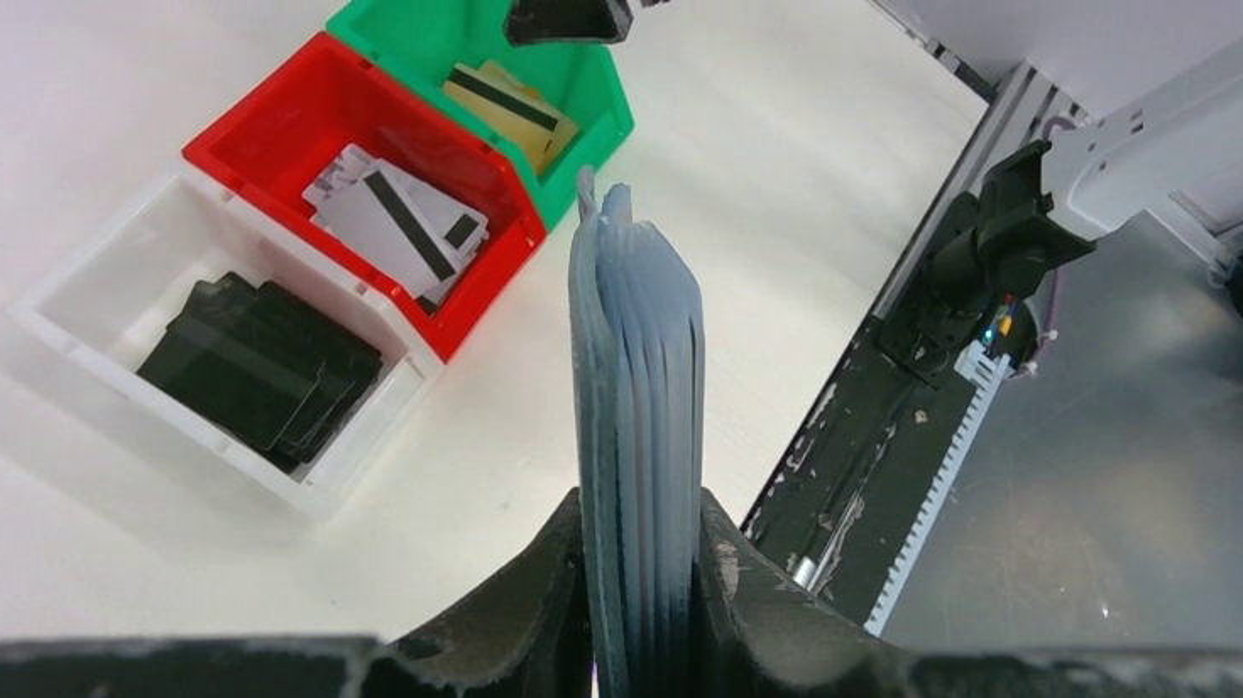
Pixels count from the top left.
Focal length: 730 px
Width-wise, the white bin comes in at 4.7 inches.
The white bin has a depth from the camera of 17.1 inches.
